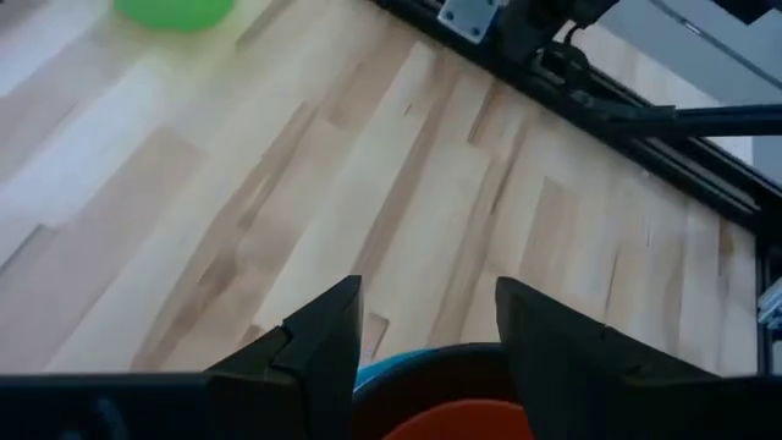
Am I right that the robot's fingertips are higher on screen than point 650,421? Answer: Yes
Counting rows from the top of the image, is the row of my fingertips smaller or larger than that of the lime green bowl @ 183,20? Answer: Larger
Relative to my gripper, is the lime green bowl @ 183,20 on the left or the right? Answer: Left
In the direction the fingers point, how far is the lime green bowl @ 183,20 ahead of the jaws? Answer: Around 25 cm
